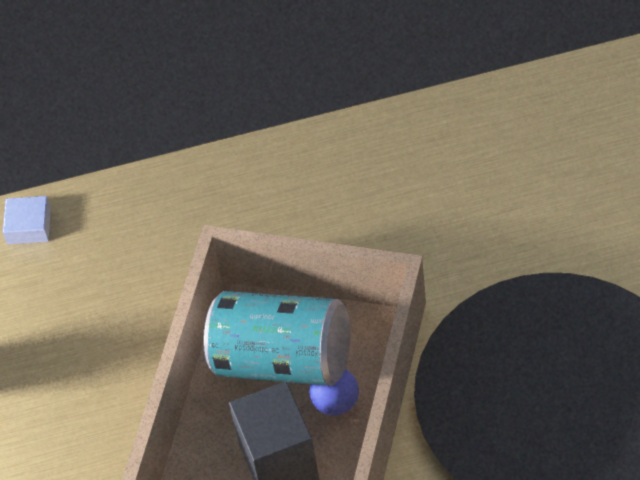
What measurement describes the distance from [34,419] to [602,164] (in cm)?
57.8

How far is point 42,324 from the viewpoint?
1.896 metres

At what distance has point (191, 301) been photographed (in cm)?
180.6

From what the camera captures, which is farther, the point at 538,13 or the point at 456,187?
the point at 538,13

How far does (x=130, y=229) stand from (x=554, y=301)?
0.406 m

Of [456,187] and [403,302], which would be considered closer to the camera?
[403,302]

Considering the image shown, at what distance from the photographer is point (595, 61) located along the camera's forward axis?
2.017 metres

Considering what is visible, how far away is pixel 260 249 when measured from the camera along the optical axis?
184.3cm

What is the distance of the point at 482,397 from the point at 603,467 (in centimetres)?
12.5

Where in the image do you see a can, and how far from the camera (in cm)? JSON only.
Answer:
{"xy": [277, 338], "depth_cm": 173.7}

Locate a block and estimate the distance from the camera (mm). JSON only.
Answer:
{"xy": [27, 220], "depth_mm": 1941}

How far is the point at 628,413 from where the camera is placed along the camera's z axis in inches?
70.26

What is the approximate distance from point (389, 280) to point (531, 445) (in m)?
0.195

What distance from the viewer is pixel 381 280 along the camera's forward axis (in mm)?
1839

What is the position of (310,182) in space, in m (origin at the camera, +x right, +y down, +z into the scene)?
(-0.009, -0.055, 1.963)

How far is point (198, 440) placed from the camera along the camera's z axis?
180.8 centimetres

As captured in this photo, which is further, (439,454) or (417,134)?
(417,134)

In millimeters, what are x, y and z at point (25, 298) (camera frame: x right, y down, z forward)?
(-273, 54, 1915)

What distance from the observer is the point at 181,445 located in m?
1.807
